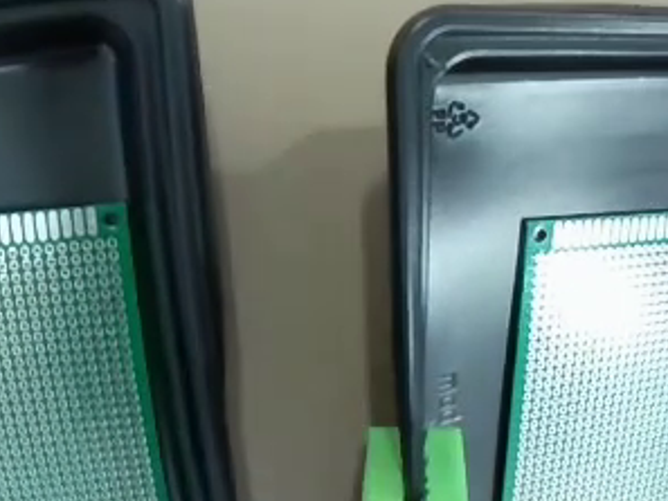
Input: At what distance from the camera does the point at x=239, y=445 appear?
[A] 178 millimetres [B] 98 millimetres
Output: [A] 178 millimetres
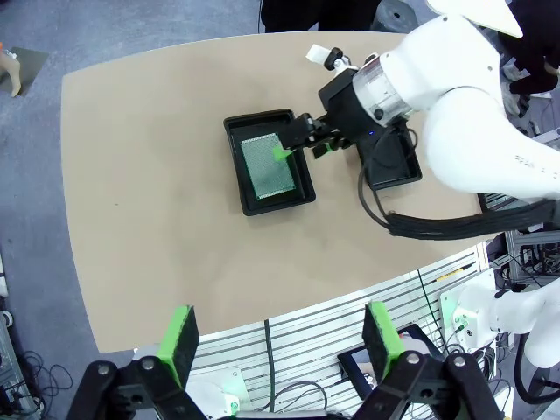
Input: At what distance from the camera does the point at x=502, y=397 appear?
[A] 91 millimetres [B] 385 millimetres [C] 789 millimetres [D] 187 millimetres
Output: [C] 789 millimetres
